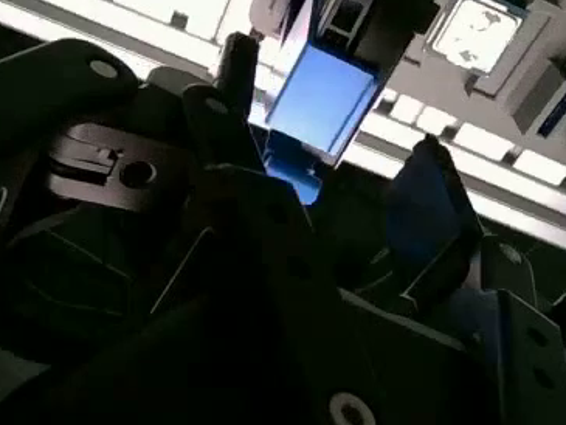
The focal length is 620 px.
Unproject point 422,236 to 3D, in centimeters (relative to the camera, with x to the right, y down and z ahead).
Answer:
(3.1, 0.5, 13.5)

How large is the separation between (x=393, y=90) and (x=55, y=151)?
0.247 m

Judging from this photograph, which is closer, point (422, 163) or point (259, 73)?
point (422, 163)

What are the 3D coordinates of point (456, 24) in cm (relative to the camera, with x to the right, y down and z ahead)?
(8.2, -8.9, 28.3)

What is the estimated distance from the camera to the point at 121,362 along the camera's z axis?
6.9cm

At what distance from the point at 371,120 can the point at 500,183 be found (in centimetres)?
8.8

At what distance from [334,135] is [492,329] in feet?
0.269

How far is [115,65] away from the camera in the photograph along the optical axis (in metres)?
0.107

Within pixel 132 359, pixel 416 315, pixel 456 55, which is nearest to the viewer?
pixel 132 359

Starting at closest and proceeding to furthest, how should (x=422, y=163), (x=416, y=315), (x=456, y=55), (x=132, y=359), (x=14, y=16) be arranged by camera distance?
(x=132, y=359) < (x=416, y=315) < (x=422, y=163) < (x=456, y=55) < (x=14, y=16)

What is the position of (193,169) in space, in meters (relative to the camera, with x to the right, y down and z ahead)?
(-0.015, -0.007, 0.105)

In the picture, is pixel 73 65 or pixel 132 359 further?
pixel 73 65

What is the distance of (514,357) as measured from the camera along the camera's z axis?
0.087 metres

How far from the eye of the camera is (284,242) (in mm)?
85

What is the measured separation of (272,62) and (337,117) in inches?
6.61

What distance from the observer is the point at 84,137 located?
0.324 ft

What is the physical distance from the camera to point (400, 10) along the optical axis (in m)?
0.147

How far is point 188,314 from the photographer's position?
0.260 ft

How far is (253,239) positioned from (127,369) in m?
0.024

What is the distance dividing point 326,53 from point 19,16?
8.97 inches

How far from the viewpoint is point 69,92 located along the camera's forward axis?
94mm

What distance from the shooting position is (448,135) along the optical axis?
343mm
